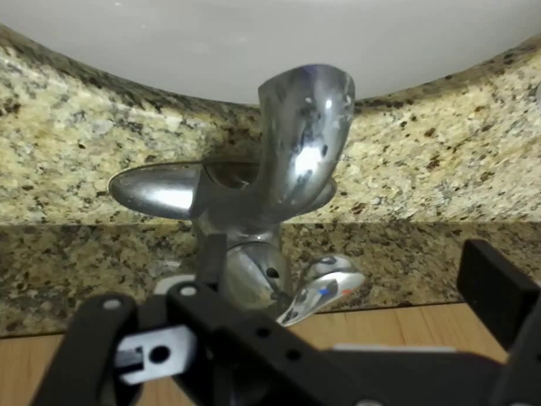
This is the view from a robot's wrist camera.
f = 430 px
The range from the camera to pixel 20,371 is 241 millimeters.
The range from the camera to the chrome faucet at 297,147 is 178 millimeters.
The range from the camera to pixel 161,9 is 213 millimeters.
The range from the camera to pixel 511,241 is 418 millimeters.
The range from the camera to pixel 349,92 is 174 millimeters.
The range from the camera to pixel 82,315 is 102 millimeters.
